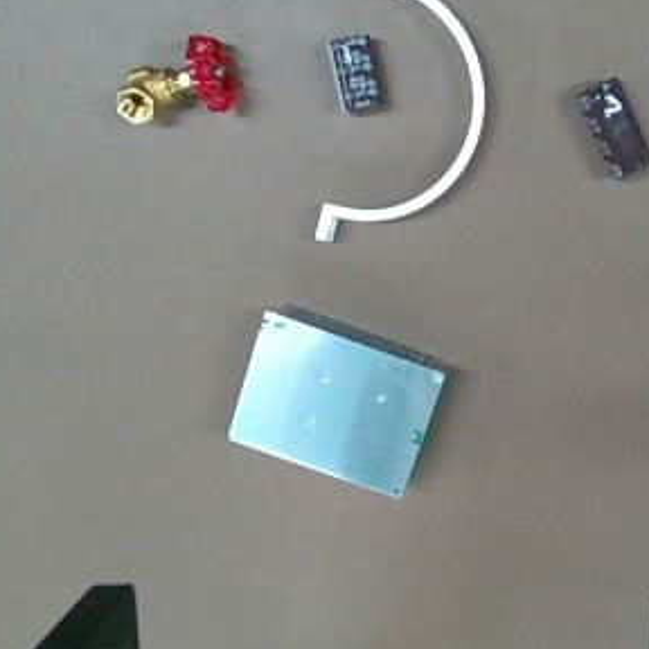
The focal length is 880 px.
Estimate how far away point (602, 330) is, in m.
0.618
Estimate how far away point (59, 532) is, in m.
0.675
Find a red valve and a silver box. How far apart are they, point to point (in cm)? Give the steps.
Red valve: at (208, 61), depth ≈ 55.6 cm
Silver box: at (339, 399), depth ≈ 60.4 cm
Gap across the image ≈ 23.4 cm
Depth gap = 60.4 - 55.6 = 4.8 cm
Total distance = √(gap across the image² + depth gap²) = √(23.4² + 4.8²) = 23.9 cm
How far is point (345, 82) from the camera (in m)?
0.571
